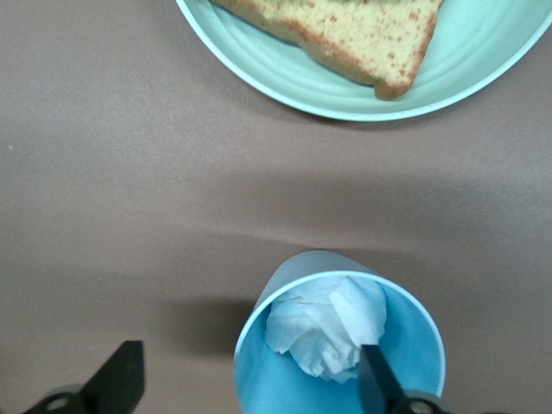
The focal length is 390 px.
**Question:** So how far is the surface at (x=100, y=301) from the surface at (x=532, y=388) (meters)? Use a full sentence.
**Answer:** As the crow flies, the surface at (x=100, y=301) to the surface at (x=532, y=388) is 0.261 meters.

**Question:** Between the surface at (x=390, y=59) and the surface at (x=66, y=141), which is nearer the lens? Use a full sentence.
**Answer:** When the surface at (x=66, y=141) and the surface at (x=390, y=59) are compared by distance to the camera, the closer is the surface at (x=390, y=59).

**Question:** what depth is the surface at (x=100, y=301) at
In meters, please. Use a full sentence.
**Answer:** Relative to the camera, the surface at (x=100, y=301) sits at a depth of 0.222 meters.

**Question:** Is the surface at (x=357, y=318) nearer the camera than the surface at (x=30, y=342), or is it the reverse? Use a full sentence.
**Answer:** Of the surface at (x=357, y=318) and the surface at (x=30, y=342), nearest the camera position is the surface at (x=357, y=318).

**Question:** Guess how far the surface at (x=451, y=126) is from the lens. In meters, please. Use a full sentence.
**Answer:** Looking through the camera, the surface at (x=451, y=126) is about 0.212 meters away.

